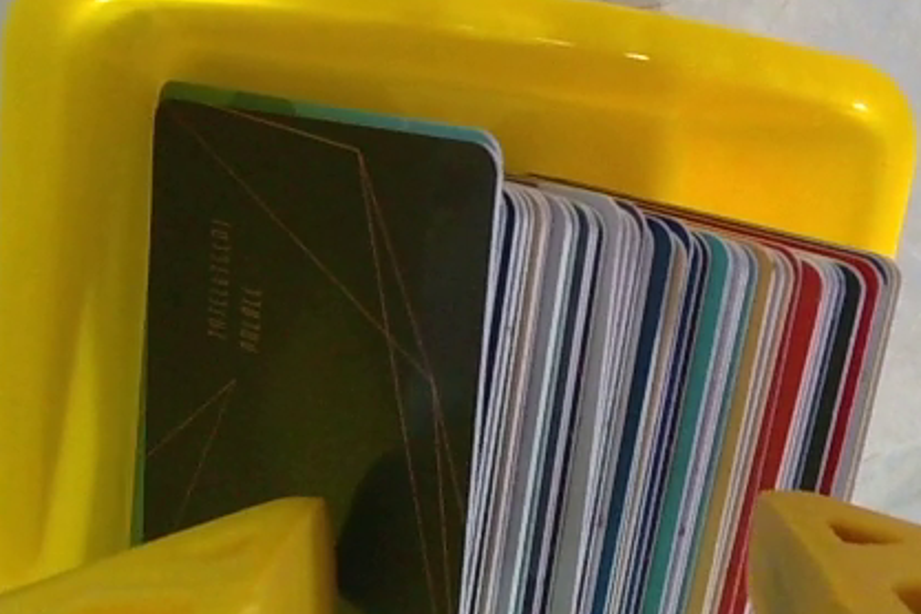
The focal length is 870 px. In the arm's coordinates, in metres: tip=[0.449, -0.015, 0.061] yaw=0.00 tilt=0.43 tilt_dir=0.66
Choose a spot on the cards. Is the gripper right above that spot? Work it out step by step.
Cards: at (648, 436)
Going straight down, the gripper lands at: (540, 544)
Gap right in the image ≈ 0.009 m
Gap up in the image ≈ 0.015 m
Image right, in the arm's axes = (cos(yaw), sin(yaw)) = (cos(0.00), sin(0.00)) = (1.000, 0.000)
Image up, in the arm's axes = (-sin(yaw), cos(yaw)) = (0.000, 1.000)
Move = gap right × image right + gap up × image up = 0.009 × (1.000, 0.000) + 0.015 × (0.000, 1.000) = (0.009, 0.015) m
Goal = tip + move = (0.449, -0.015) + (0.009, 0.015) = (0.458, 0.000) m
Length of the move = √(0.009² + 0.015²) = 0.017 m
Lined up (within 0.02 m)? 0.017 < 0.02, so yes
